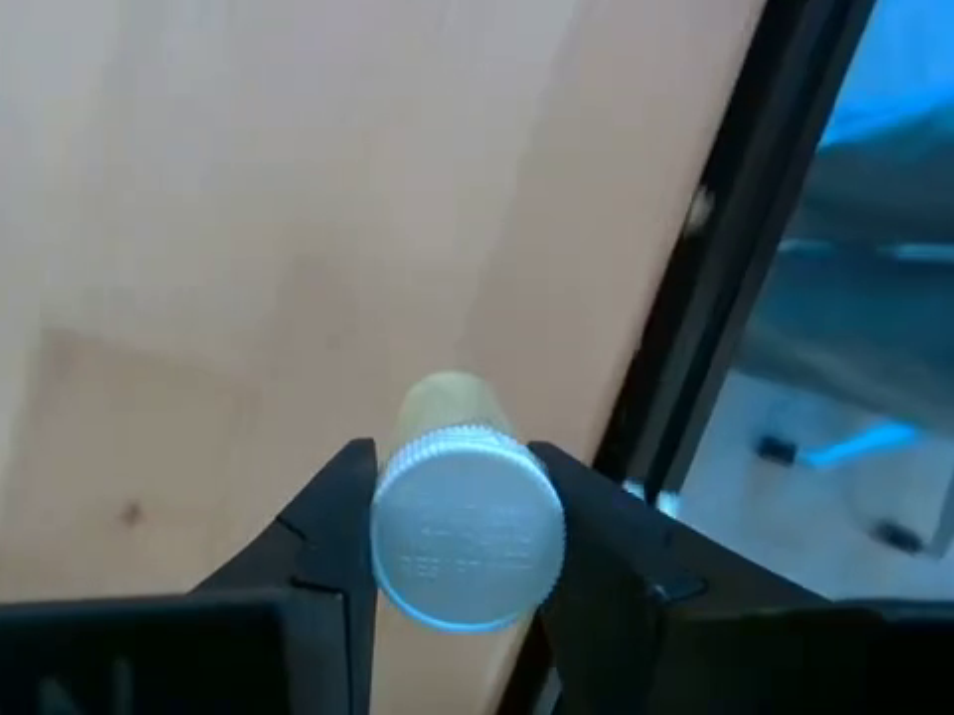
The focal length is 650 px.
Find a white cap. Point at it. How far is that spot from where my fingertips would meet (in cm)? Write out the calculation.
Where the fingertips would meet: at (454, 476), depth ~ 11.0 cm
White cap: at (466, 505), depth ~ 8.1 cm
Ahead = object depth - fingertip depth = 8.1 - 11.0 = -2.9 cm
Right of the fingertips ~ -0.1 cm
Down from the fingertips ~ -0.1 cm
Distance = sqrt(ahead**2 + right**2 + down**2) = sqrt((-2.9)**2 + (-0.1)**2 + (-0.1)**2) = 2.9 cm
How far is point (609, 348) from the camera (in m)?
0.177
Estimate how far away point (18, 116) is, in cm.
13.3
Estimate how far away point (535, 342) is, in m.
0.171
